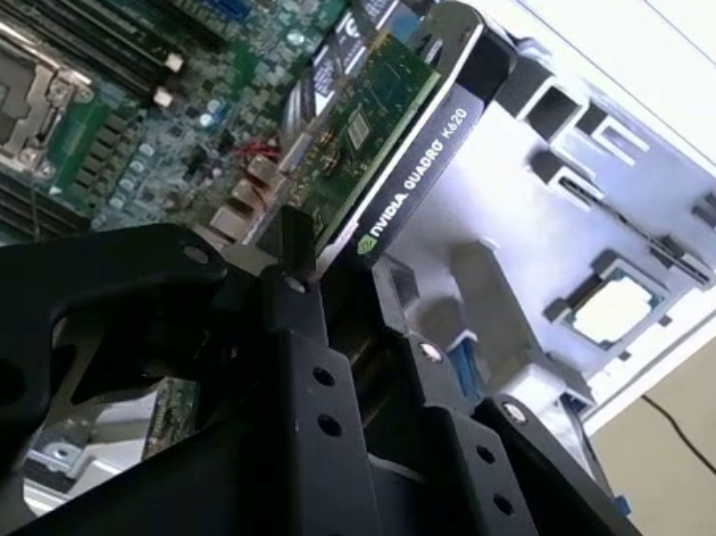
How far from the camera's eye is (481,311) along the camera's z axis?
38.2cm

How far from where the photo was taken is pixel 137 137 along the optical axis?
0.359 meters

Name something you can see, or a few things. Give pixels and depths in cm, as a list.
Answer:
- gpu (391, 124): 12.8 cm

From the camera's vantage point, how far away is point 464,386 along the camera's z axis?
1.308 feet

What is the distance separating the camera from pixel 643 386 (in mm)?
513

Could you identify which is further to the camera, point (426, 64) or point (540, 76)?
point (540, 76)

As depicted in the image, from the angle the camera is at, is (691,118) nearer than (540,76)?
No

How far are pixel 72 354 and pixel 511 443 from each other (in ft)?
0.236

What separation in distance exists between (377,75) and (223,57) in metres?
0.224

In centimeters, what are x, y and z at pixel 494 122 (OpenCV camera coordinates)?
(8.2, -8.8, 39.2)

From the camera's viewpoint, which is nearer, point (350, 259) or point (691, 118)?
point (350, 259)

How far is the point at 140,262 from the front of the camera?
94 millimetres

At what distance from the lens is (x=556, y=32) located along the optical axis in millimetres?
373

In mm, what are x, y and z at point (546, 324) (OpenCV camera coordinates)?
(136, 41, 466)

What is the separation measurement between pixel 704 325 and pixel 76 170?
17.88 inches

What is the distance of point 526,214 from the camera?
1.387ft

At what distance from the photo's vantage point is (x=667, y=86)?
0.395 meters

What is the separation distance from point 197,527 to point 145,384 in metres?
0.037
